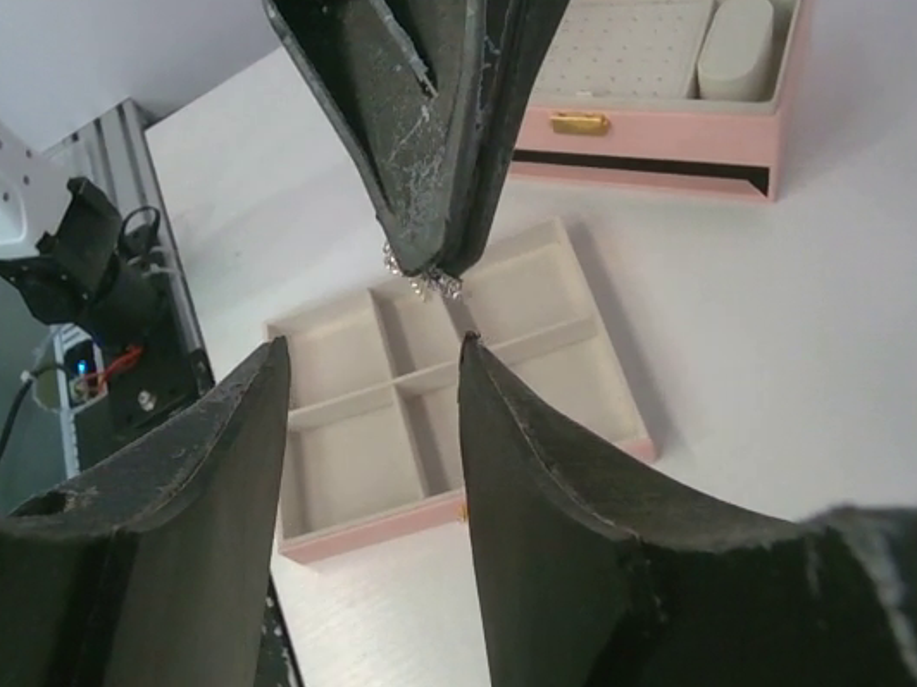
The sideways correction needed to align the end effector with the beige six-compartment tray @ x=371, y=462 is 4 millimeters left.
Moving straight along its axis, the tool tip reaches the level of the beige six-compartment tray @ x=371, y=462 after 122 millimeters.
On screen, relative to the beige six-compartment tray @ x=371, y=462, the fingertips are higher.
